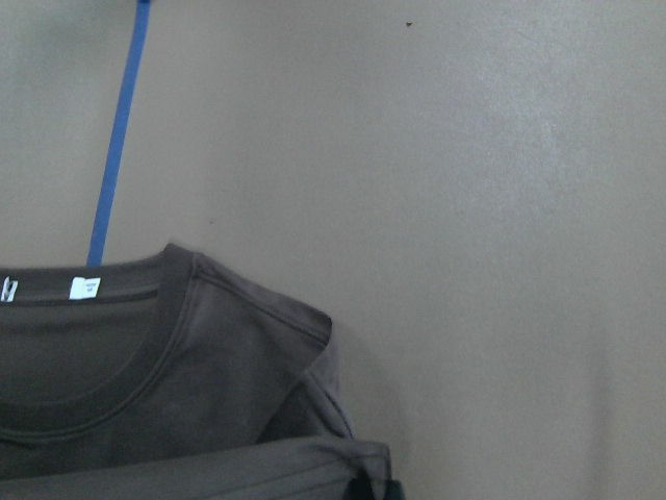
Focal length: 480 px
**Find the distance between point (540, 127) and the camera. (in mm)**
280 mm

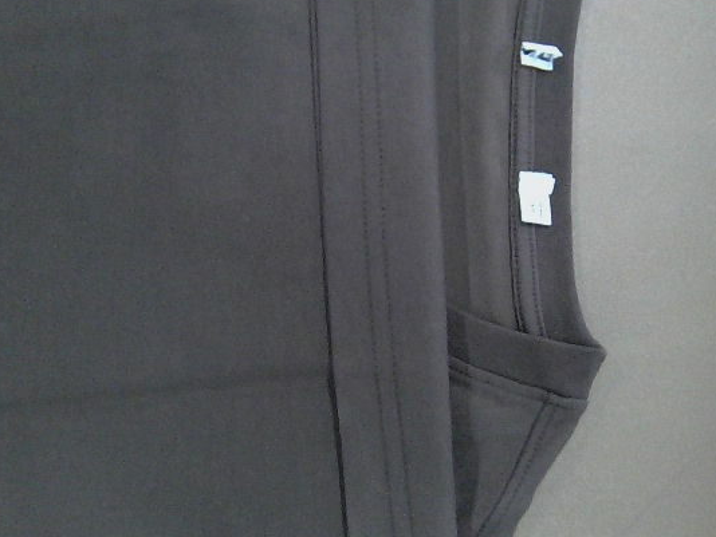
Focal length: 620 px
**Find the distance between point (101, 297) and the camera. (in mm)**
207 mm

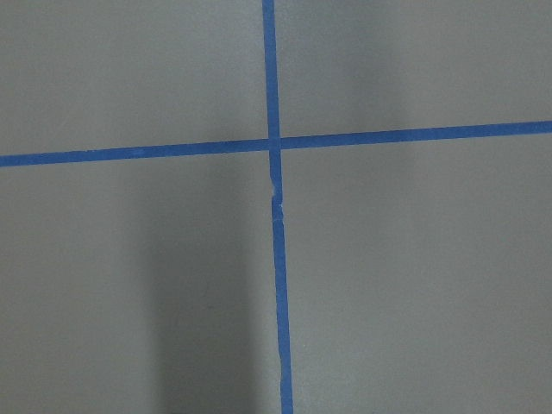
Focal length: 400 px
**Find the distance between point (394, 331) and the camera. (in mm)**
339 mm

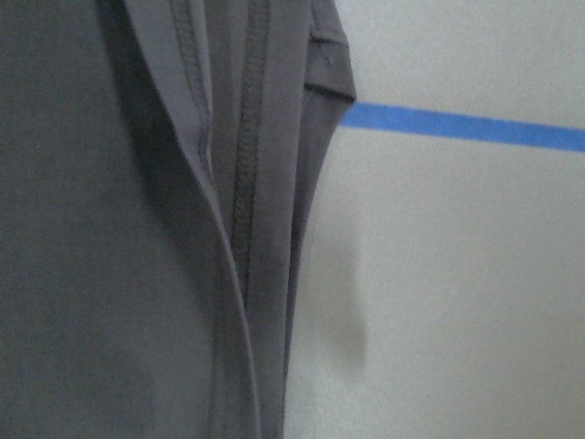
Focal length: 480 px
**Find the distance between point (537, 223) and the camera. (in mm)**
209 mm

